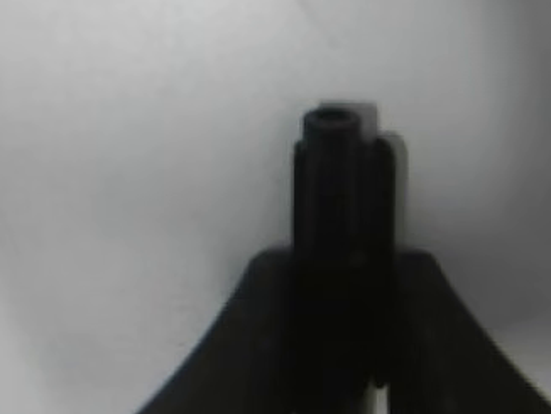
Prompt: Taking 5 cm as the threshold, is the point at (x=278, y=408) beyond it from the camera?
Response: yes

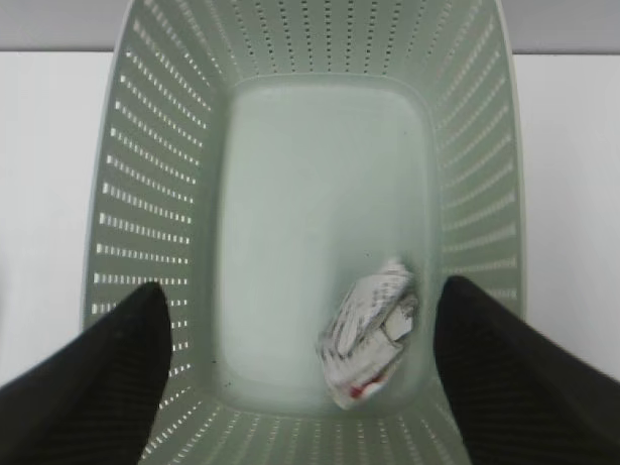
Prompt: Taking 39 cm as the threshold, is the point at (x=285, y=45) beyond it from the camera?
Response: no

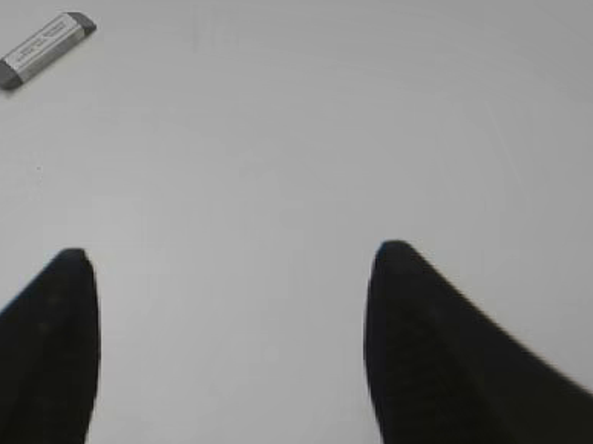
Prompt: Taking 60 cm as the threshold, is the point at (x=307, y=109) beyond it from the camera?
Response: no

